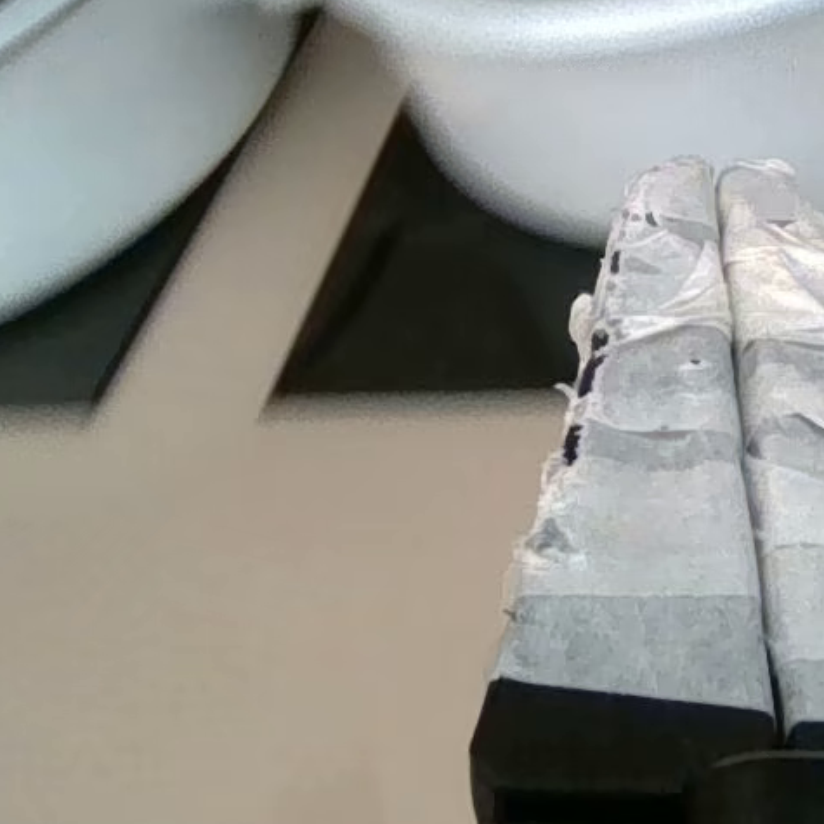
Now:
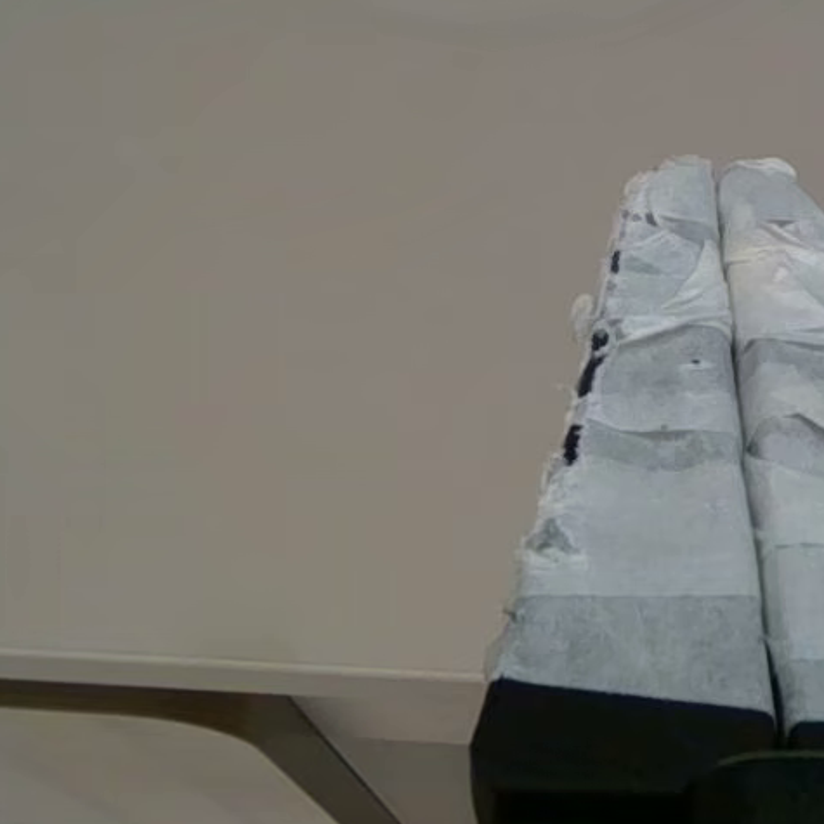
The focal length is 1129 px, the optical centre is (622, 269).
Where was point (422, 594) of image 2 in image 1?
out of view
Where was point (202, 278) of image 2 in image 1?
out of view
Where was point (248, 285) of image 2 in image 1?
out of view
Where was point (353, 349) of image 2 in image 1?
out of view
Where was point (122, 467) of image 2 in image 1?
out of view
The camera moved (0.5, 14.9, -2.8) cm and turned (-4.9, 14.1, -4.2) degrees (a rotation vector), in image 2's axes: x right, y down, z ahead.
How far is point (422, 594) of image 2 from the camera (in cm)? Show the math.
Same point in image 1: out of view, so can't triangulate
Depth by eye ≈ 23.2 cm
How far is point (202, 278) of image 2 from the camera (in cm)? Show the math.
Same point in image 1: out of view, so can't triangulate
Depth by eye ≈ 28.8 cm
